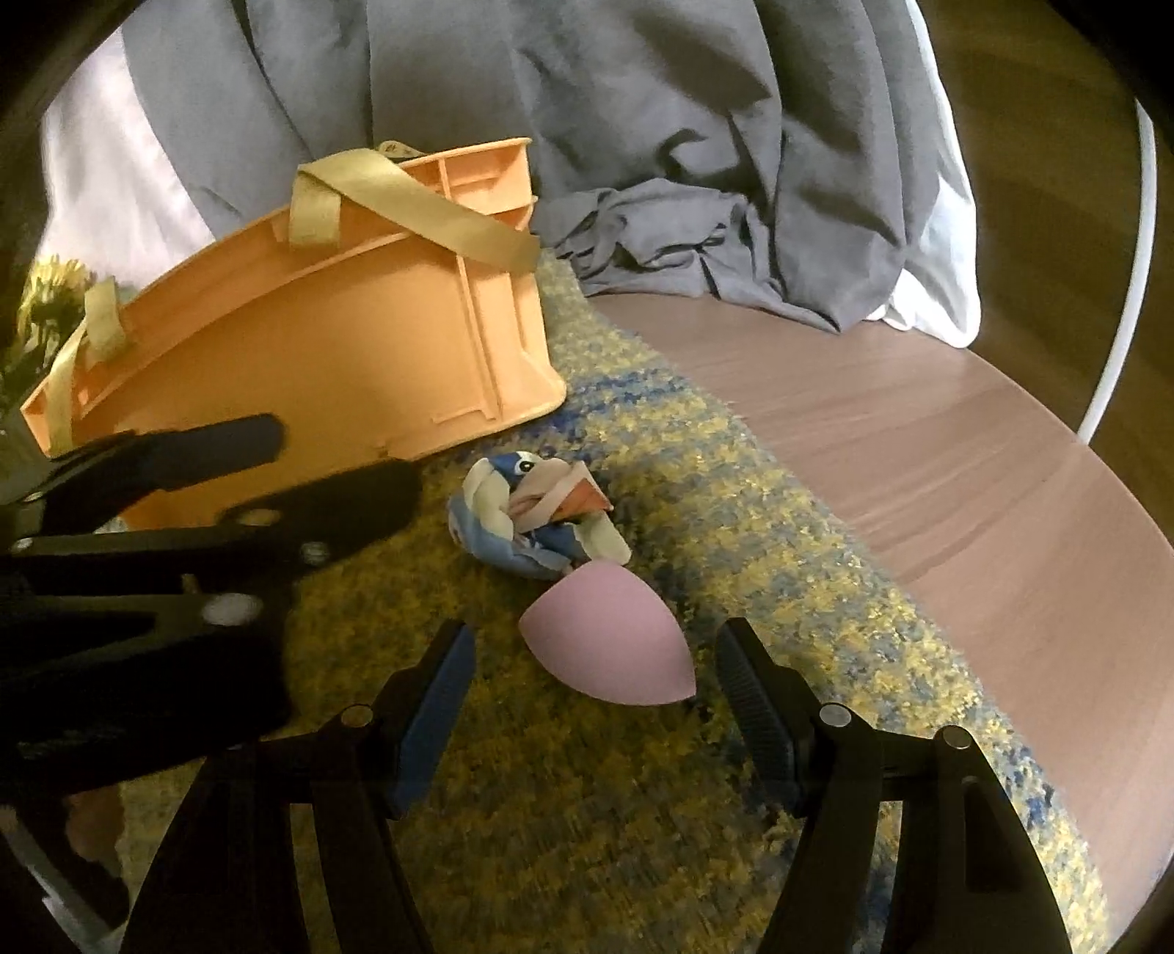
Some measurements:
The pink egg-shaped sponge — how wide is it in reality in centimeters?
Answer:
3.5
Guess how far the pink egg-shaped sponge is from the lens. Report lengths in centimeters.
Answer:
11.7
